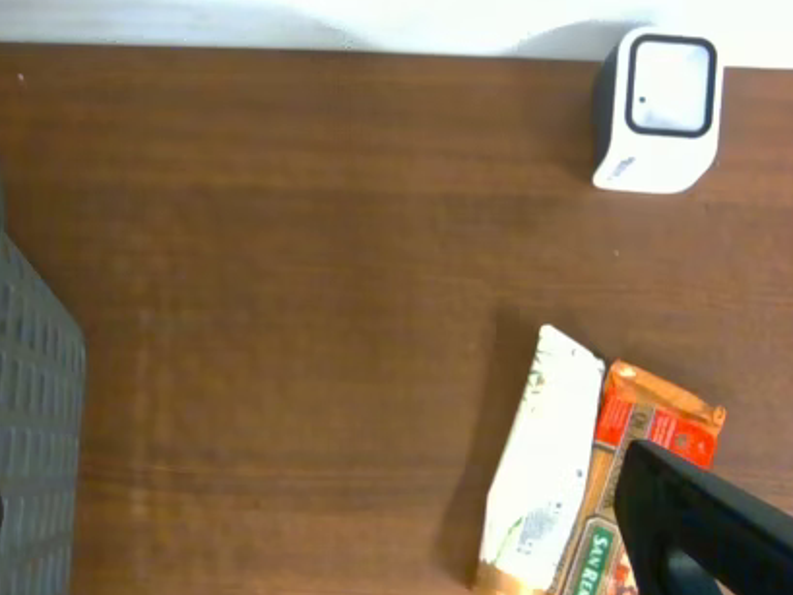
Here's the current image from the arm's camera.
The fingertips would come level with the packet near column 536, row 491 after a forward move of 27.4 cm.
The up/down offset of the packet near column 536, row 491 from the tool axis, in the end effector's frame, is 29.0 cm down.
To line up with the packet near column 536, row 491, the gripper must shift right.
